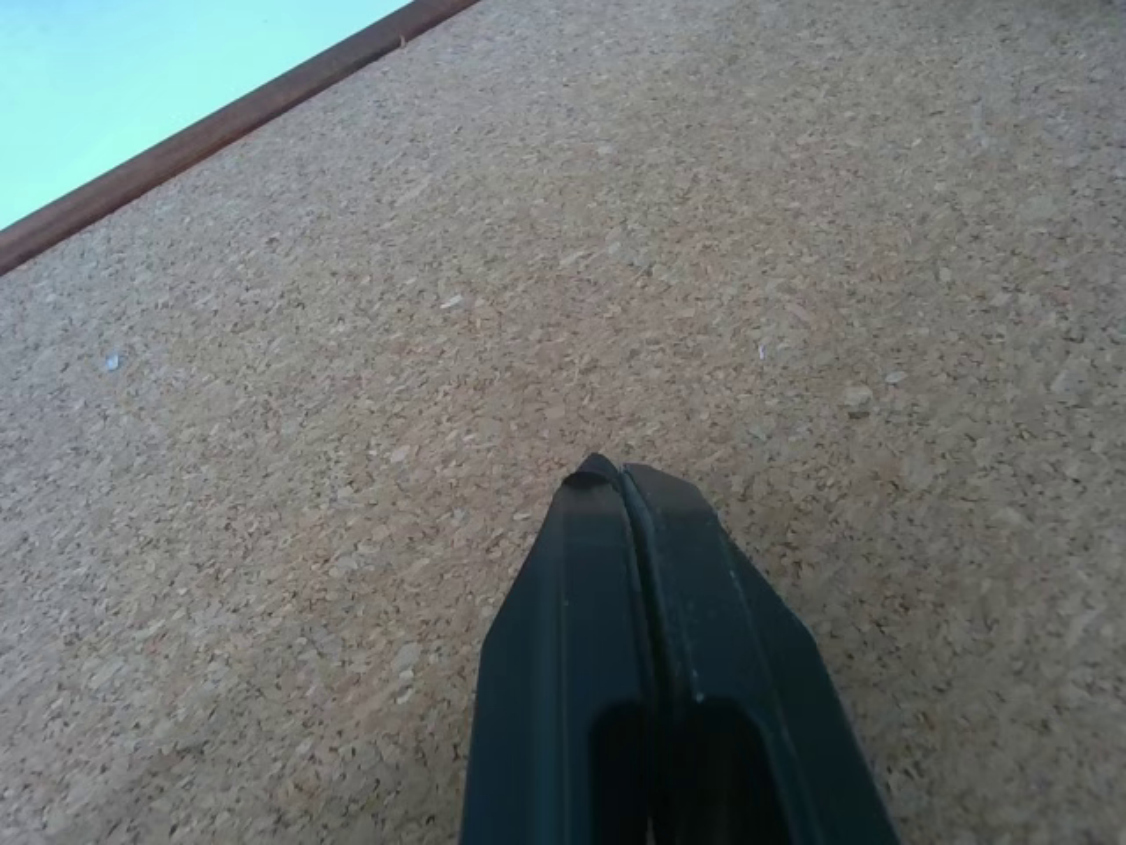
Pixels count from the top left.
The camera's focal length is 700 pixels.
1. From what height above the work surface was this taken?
It's 9.2 centimeters up.
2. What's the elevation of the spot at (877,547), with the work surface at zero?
Its height is 0.0 centimeters.
